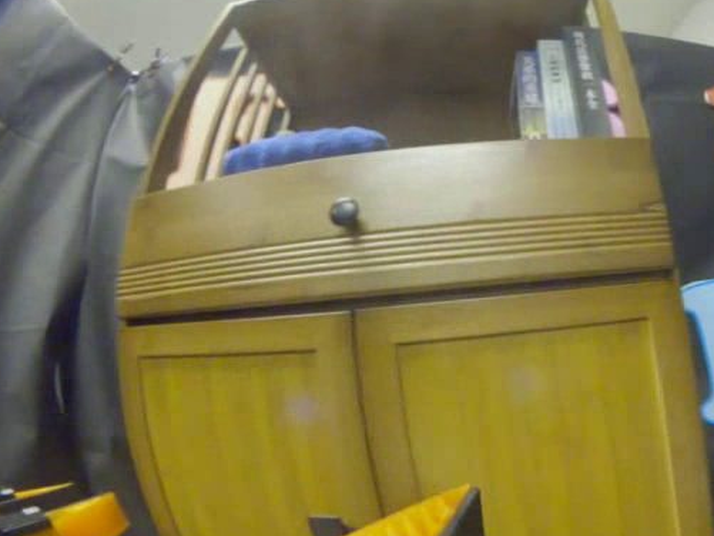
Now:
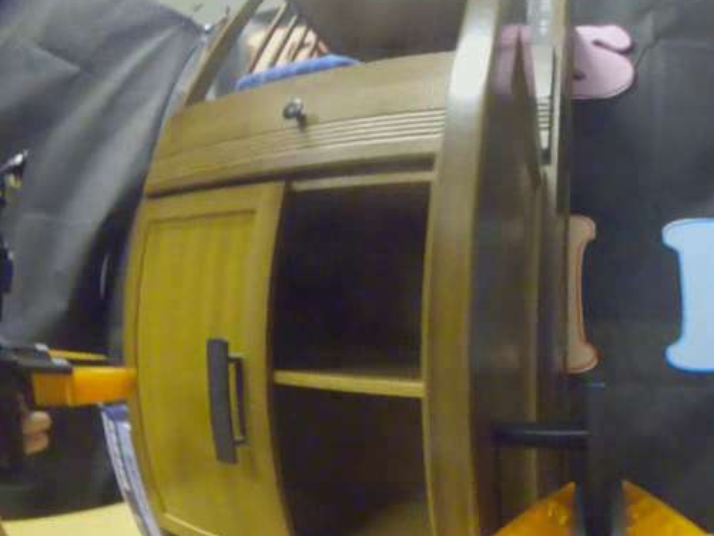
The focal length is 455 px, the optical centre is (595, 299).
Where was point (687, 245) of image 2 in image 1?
[702, 308]
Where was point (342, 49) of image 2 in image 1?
[304, 106]
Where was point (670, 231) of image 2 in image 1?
[686, 296]
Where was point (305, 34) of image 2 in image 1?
[264, 87]
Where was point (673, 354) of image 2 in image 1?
[707, 411]
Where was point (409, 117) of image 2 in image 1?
[513, 227]
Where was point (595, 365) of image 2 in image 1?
hidden
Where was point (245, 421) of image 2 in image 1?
out of view
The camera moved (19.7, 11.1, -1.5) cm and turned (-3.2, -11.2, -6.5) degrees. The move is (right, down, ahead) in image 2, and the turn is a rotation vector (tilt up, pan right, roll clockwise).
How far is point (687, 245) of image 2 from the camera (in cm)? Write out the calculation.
Same point in image 1: (702, 308)
Lens distortion: too large to triangulate
Depth: about 80.7 cm
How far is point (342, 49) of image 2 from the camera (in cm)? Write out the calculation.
Same point in image 1: (304, 106)
Lens distortion: too large to triangulate
Depth: about 77.7 cm
